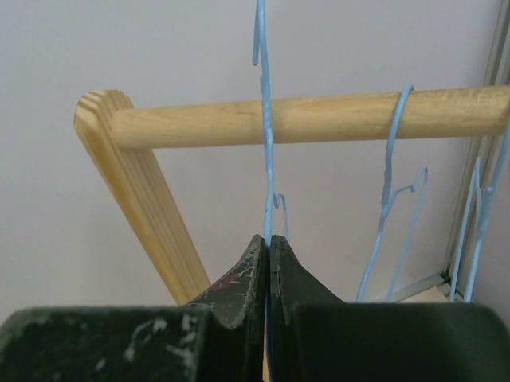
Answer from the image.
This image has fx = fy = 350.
The spot at [326, 152] and the wooden rack rod at [358, 117]: which one is nearer to the camera? Answer in JSON.
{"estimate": "wooden rack rod at [358, 117]"}
Report the depth value at the spot at [174, 209]. [cm] Answer in JSON.
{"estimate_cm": 31.6}
Okay, how far behind the spot at [162, 198] does the spot at [230, 230] sit in cm? Answer in JSON.
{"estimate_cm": 24.1}
Is it the spot at [447, 189] or the spot at [242, 32] that's closer to the camera? Answer in JSON.
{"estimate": "spot at [242, 32]"}
For this image, determine the depth of the spot at [179, 192]. [cm] Answer in JSON.
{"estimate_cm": 48.1}
How far from the wooden rack rod at [358, 117] is the spot at [447, 189] in cm? Answer in JSON.
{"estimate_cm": 54.1}
distance the spot at [179, 192] and the spot at [326, 152]
[cm] Answer in JSON.
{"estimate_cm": 22.3}
